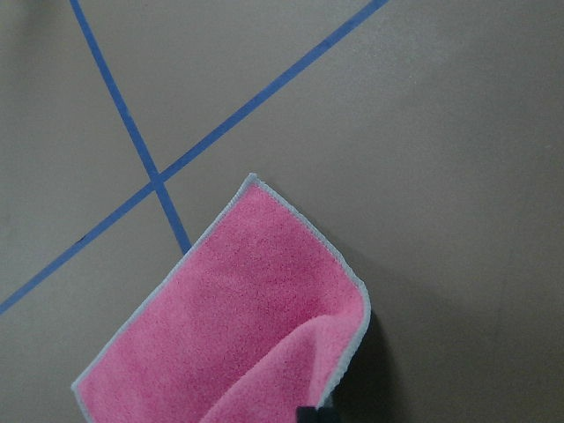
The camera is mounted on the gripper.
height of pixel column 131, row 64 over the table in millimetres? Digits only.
0
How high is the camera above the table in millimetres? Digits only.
272
